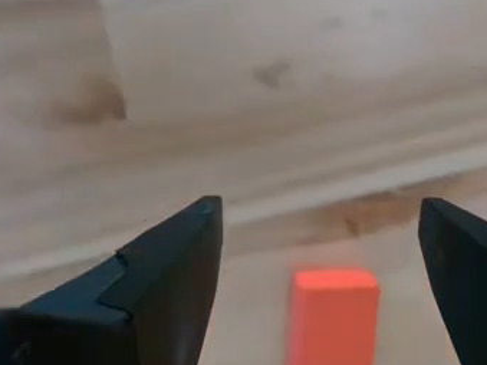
Question: sideways and vertical correction to aim the gripper at the red block at (336, 293)? Roughly is fine. Spell it out.
Answer: Right one centimetre, down five centimetres

Question: Is the red block at (336, 293) still farther away than 2 centimetres along the line the tool tip is pointing? Return a boolean.
Answer: True

